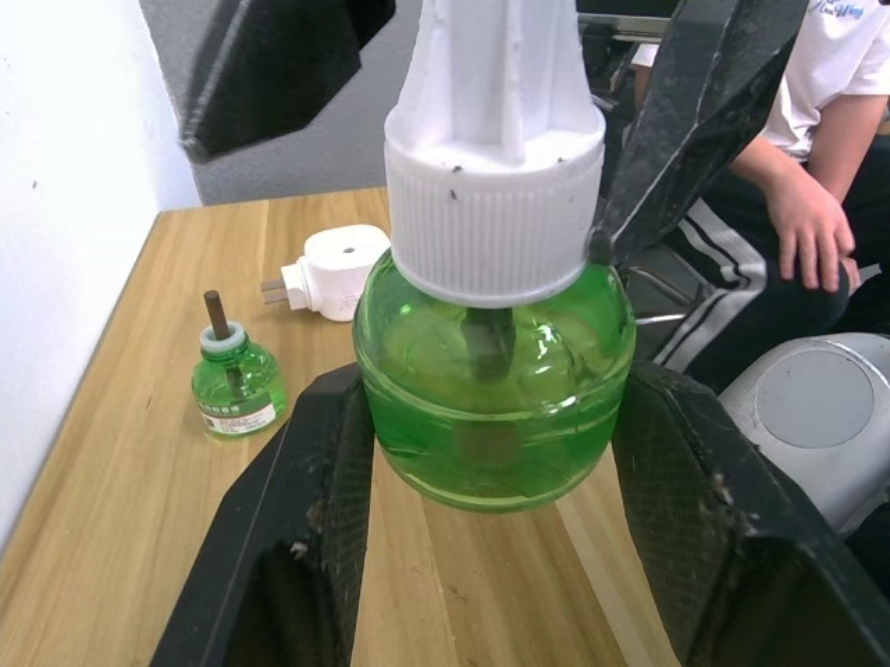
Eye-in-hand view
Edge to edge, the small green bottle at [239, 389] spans 1.5 in.
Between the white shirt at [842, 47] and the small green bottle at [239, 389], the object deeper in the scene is the white shirt.
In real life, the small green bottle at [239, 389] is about 2.9 in long.
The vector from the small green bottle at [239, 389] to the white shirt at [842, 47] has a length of 37.8 in.
